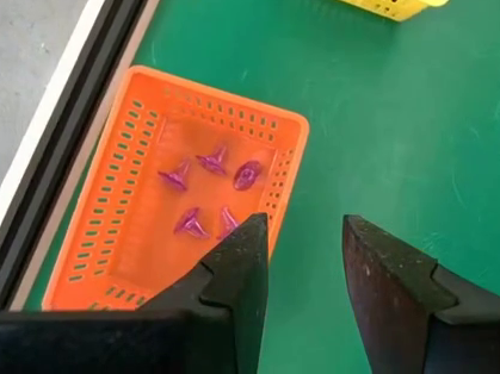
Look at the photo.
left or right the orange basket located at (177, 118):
Left
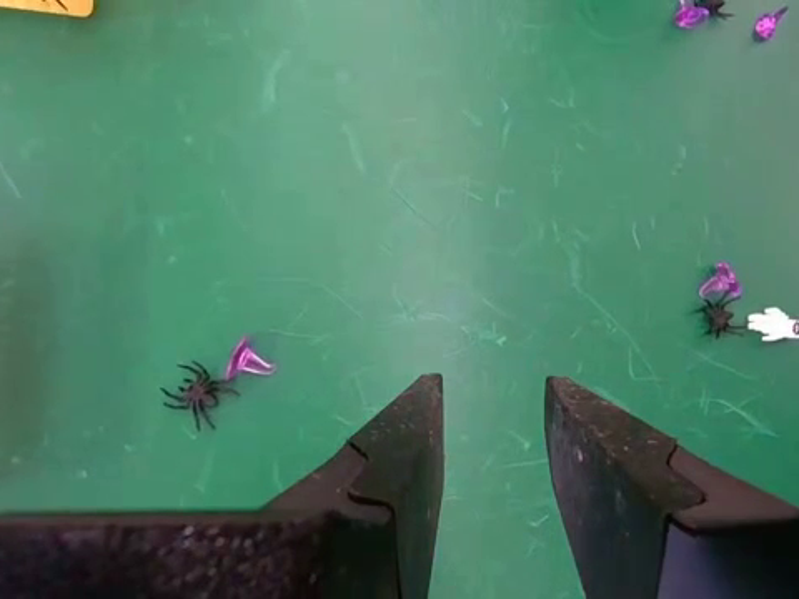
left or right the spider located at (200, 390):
Left
